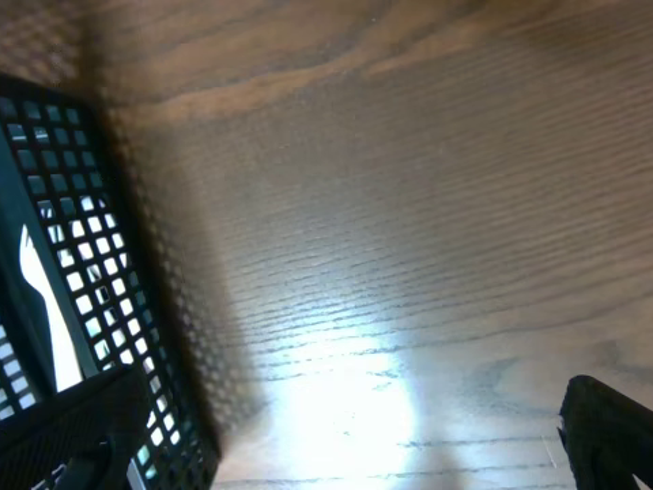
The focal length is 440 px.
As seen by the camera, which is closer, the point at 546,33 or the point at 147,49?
the point at 546,33

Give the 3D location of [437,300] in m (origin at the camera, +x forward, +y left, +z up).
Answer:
(0.262, -0.067, -0.033)

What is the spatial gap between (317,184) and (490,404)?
17.3cm

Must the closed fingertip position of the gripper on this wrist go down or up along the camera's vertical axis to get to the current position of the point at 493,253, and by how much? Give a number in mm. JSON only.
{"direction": "up", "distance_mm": 29}

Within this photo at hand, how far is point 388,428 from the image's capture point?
286 mm

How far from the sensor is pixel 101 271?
241mm

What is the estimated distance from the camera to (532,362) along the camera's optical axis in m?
0.259

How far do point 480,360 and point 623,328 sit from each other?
0.083 m

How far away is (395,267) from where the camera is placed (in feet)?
0.860

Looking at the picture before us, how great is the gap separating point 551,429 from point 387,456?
0.347 ft

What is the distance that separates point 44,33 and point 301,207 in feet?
0.610

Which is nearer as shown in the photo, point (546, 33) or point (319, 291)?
point (546, 33)

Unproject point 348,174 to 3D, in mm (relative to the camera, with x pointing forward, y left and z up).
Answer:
(255, -13, 40)

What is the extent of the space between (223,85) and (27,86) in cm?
9.5

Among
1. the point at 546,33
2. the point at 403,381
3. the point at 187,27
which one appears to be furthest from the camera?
the point at 403,381

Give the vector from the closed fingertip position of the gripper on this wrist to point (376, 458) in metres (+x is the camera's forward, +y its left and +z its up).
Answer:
(0.197, -0.028, -0.107)

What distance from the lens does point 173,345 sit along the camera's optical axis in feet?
0.965

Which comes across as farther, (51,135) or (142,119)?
(142,119)

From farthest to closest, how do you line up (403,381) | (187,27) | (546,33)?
(403,381), (187,27), (546,33)

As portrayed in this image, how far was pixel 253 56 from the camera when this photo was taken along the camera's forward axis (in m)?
0.251

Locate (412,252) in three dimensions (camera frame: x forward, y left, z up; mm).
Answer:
(258, -51, -4)

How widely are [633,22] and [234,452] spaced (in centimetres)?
35.2

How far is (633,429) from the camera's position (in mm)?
69

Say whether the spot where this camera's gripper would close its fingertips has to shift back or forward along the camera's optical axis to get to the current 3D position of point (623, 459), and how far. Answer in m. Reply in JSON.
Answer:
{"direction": "back", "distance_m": 0.023}

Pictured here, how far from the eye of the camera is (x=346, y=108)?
0.248 meters

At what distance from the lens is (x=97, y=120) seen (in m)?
0.276

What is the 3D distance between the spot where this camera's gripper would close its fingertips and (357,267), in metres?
0.173
